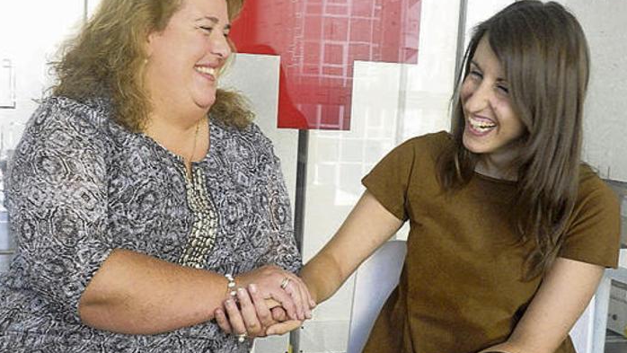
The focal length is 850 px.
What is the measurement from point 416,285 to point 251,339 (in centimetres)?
35

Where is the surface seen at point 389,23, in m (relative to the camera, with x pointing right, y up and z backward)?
(0.27, 0.54, -3.01)

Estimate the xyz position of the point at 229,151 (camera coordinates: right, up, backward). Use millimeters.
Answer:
(-168, 50, -1702)

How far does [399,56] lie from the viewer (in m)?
3.06

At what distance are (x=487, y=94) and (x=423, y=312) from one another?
1.42 ft

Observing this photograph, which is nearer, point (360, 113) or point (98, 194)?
point (98, 194)

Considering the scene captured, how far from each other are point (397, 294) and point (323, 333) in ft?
4.69

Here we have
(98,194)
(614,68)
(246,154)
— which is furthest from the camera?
(614,68)

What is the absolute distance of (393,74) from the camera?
3062mm

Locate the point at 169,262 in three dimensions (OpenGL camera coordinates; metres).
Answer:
(-0.25, -0.15, -1.50)

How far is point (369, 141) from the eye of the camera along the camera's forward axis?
3064 mm

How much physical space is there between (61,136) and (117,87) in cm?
16

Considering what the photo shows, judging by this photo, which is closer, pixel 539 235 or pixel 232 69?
pixel 539 235

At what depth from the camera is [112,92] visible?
1578mm

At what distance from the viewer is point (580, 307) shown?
154 cm

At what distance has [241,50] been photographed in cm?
280

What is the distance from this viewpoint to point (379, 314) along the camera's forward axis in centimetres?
175

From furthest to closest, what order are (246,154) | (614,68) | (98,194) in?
(614,68) > (246,154) > (98,194)

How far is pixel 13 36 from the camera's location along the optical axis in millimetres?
2655

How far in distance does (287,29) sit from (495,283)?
58.9 inches

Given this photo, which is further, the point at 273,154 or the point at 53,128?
the point at 273,154

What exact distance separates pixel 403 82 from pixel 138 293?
1.85 meters

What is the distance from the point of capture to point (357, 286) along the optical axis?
1.82 m
